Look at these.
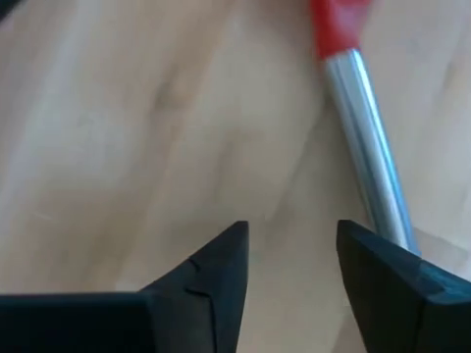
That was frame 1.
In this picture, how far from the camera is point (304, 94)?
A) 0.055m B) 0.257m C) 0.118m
C

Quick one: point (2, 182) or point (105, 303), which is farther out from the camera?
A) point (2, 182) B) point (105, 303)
A

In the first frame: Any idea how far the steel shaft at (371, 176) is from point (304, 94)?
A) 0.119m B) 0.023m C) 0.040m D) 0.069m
C

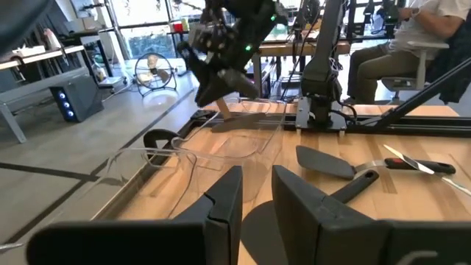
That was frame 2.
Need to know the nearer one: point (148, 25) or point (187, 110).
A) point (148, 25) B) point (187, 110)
B

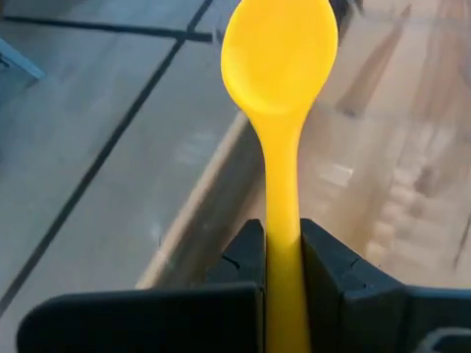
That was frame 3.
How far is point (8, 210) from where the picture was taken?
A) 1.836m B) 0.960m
A

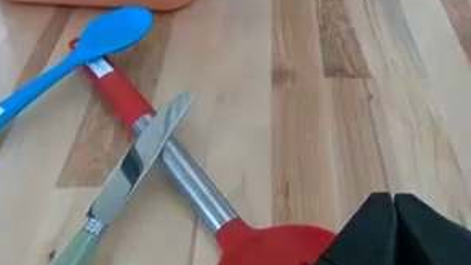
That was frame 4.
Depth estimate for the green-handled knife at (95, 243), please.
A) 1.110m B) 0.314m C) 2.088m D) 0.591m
B

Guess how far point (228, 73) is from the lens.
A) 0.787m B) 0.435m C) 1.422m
B

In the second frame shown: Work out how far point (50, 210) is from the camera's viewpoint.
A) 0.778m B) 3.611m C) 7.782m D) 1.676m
D

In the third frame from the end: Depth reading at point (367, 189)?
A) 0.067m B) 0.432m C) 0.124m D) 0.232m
B

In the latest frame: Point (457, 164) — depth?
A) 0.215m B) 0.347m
B

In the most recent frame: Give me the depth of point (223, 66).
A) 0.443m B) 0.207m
A

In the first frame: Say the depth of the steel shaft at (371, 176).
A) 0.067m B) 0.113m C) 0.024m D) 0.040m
B

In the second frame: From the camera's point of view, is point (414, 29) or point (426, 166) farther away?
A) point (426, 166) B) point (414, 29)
B

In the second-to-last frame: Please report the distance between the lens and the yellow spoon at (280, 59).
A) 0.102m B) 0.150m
A

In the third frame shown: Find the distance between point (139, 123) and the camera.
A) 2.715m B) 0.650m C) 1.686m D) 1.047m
C

